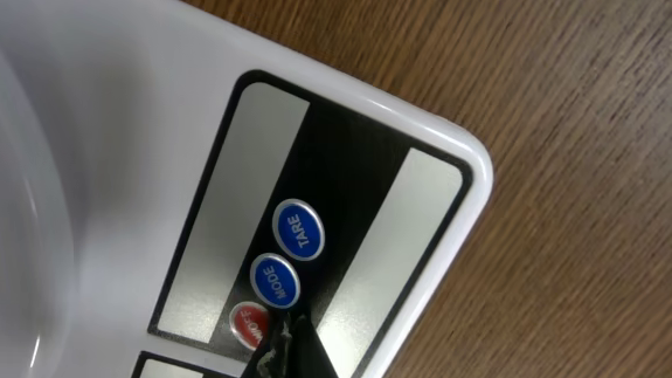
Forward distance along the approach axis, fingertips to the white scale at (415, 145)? The approach-axis offset between the TCP and the white scale is 0.8cm.
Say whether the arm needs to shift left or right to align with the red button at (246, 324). With respect to the fingers, the red button at (246, 324) is located on the left.
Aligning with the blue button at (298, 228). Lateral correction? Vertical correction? The lateral and vertical move bringing the gripper in line with the blue button at (298, 228) is 0.1cm to the right and 2.9cm up.
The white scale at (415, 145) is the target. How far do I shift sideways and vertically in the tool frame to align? The sideways and vertical offset from the gripper's axis to the white scale at (415, 145) is 2.6cm to the right and 4.8cm up.
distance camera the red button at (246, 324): The photo places the red button at (246, 324) at a depth of 9.4cm.
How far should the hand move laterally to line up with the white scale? Taken left-right from the claw, the white scale is located 2.6cm to the right.
